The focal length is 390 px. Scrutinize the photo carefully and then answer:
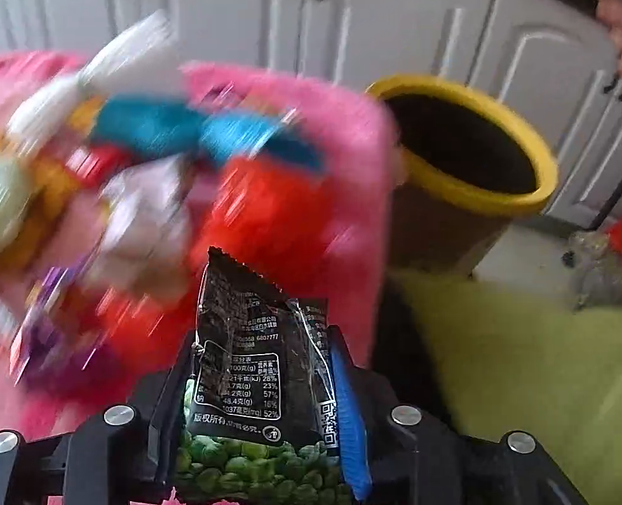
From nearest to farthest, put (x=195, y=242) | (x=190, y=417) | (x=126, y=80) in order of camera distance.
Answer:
(x=190, y=417) → (x=195, y=242) → (x=126, y=80)

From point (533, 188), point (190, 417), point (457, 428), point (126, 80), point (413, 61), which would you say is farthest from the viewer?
point (413, 61)

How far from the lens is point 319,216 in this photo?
17.9 centimetres

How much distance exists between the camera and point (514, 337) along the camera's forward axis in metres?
0.231

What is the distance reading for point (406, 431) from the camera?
7.3 centimetres

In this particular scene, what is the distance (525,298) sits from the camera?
265 mm

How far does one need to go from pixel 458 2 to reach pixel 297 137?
70.7 centimetres

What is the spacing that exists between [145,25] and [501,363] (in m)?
0.307

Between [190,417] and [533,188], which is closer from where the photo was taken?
[190,417]

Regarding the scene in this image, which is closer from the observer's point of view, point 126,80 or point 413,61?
point 126,80

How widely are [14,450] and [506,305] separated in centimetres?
28.8

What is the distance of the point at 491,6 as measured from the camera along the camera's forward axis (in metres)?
0.643

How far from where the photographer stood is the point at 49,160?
0.245 m

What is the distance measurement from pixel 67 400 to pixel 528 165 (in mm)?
566

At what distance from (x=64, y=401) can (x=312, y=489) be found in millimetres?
134

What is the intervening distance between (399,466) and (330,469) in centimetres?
1.7

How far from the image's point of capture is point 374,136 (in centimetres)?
31.0

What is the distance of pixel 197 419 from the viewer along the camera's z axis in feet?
0.250

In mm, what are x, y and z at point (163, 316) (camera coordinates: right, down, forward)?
(-56, 25, 140)

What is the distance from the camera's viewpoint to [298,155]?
0.230 m

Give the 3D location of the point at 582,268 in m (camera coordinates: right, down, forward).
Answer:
(0.805, 0.046, 0.950)

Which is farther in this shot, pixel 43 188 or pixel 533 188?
pixel 533 188

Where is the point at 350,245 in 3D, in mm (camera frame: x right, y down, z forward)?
(23, -4, 229)
